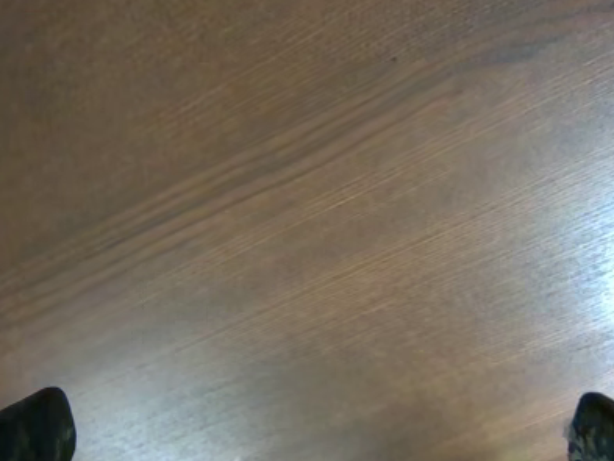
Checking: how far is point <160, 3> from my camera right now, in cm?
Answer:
29.2 cm.
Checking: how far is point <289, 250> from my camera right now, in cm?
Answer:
33.4 cm.
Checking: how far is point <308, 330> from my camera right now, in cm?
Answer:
35.3 cm.
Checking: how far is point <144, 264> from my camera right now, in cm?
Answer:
34.8 cm.
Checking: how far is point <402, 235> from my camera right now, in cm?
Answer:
32.3 cm.
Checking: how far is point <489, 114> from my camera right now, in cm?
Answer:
29.4 cm.
